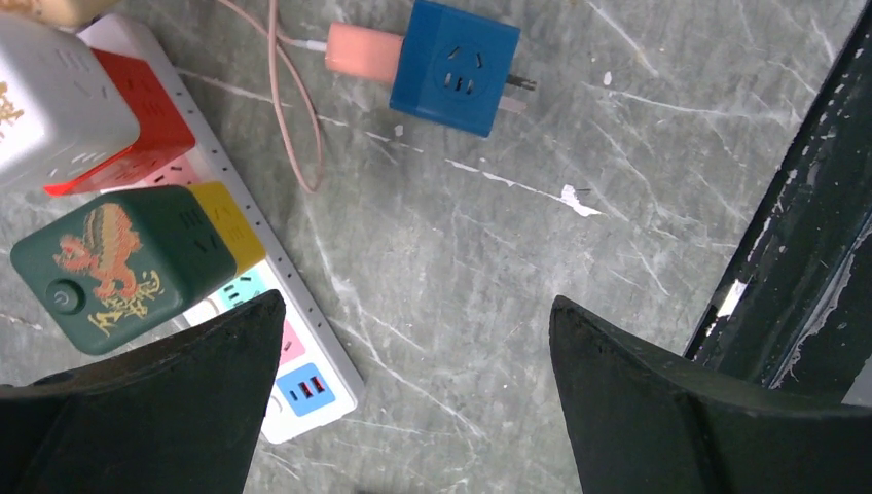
Does sliding the white power strip across to the white cube at pixel (68, 118) bring it closer to the camera or take it farther from the camera?
Closer.
Across the image, toward the white cube at pixel (68, 118), which way does the white power strip need to go? Left or right?
Left.
